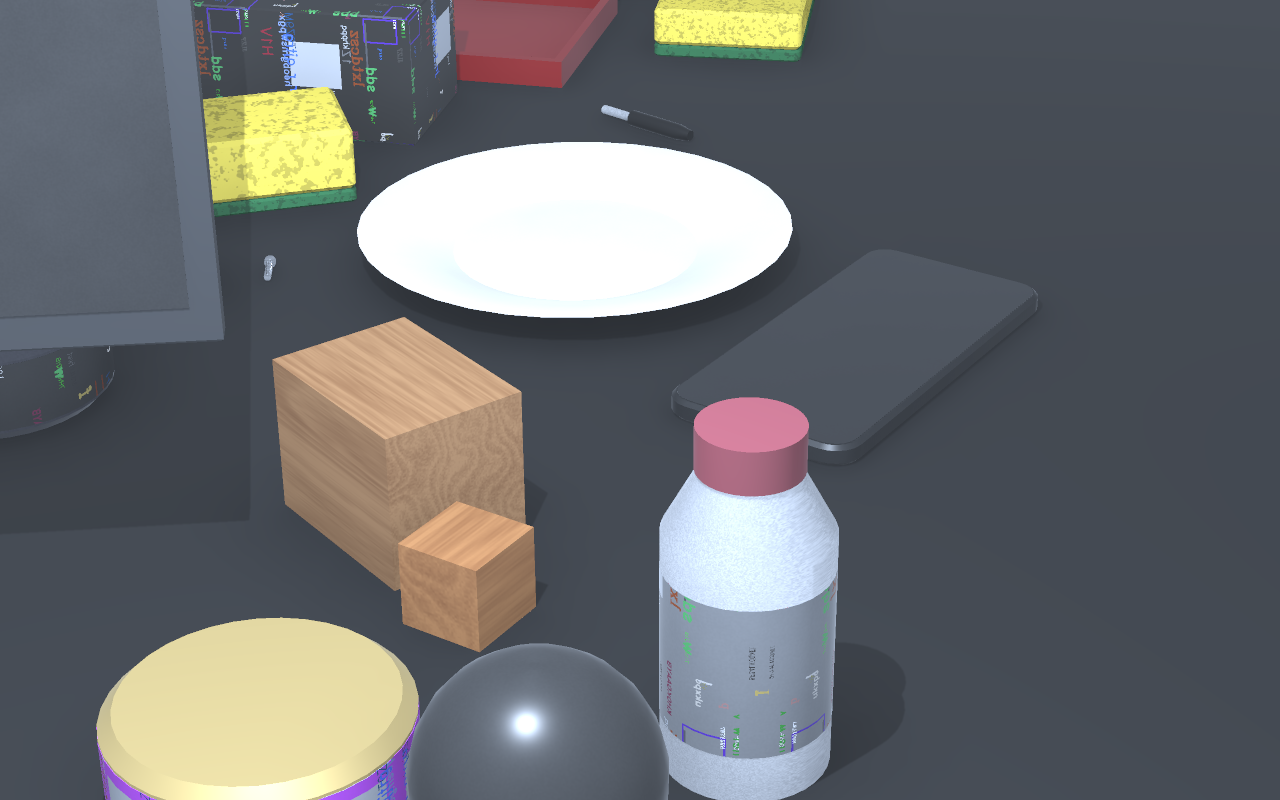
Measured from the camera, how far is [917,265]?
3.028 ft

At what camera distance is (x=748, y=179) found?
3.227 feet

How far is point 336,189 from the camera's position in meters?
0.999

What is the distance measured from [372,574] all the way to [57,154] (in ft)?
0.557

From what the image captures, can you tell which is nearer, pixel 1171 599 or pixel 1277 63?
pixel 1171 599

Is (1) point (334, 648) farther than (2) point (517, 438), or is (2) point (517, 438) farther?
(2) point (517, 438)

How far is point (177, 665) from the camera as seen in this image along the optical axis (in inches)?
24.92

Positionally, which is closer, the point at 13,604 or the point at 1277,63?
the point at 13,604

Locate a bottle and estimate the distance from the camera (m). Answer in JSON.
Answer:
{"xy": [748, 608], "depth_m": 0.605}

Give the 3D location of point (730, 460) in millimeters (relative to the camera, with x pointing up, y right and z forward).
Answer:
(-15, 23, 596)

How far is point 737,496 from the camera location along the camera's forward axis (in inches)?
23.68

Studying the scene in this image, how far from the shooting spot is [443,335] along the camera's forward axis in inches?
34.98

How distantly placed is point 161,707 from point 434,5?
1.716 feet

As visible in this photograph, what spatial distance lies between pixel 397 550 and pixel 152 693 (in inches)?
4.75

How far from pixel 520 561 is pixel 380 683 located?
0.303 ft

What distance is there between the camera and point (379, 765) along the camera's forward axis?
60.0 centimetres

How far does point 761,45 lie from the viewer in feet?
3.781

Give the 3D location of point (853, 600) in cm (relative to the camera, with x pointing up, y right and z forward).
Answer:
(-6.2, 6.6, 72.4)

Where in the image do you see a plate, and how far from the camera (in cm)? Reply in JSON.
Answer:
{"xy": [574, 229], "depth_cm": 96.6}
